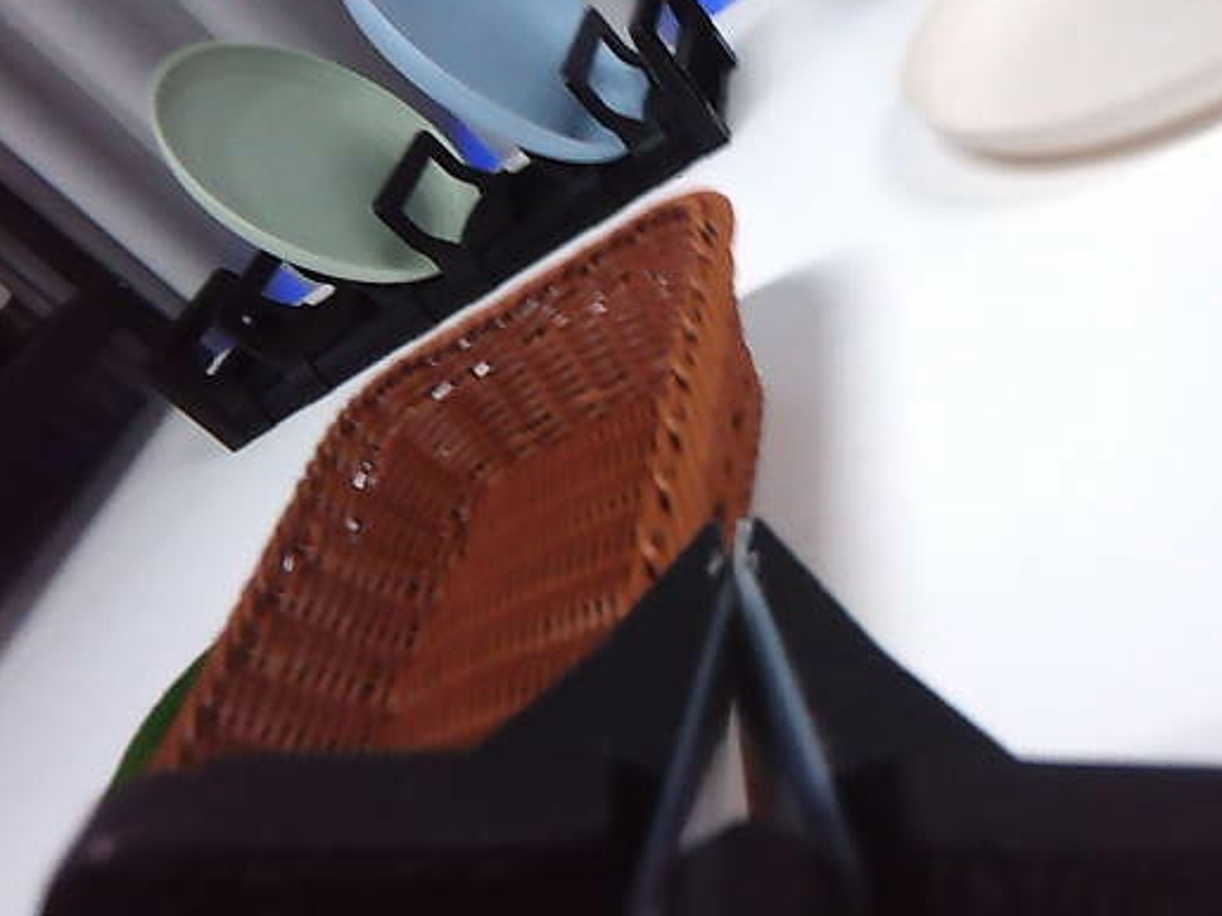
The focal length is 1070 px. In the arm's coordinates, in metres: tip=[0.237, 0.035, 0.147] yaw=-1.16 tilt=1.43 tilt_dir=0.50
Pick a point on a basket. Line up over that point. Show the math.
Basket: at (508, 487)
Where the gripper would land: below the picture
Error right in the picture ≈ -0.168 m
Error up in the picture ≈ 0.239 m
Picture right, in the arm's axes = (cos(yaw), sin(yaw)) = (cos(-1.16), sin(-1.16)) = (0.399, -0.917)
Picture up, in the arm's axes = (-sin(yaw), cos(yaw)) = (0.917, 0.399)
Move = error right × picture right + error up × picture up = -0.168 × (0.399, -0.917) + 0.239 × (0.917, 0.399) = (0.152, 0.249) m
New position = tip + move = (0.237, 0.035) + (0.152, 0.249) = (0.389, 0.284) m
Distance to move = √(0.152² + 0.249²) = 0.292 m
Lined up before the move (within 0.02 m)? 0.292 ≥ 0.02, so no
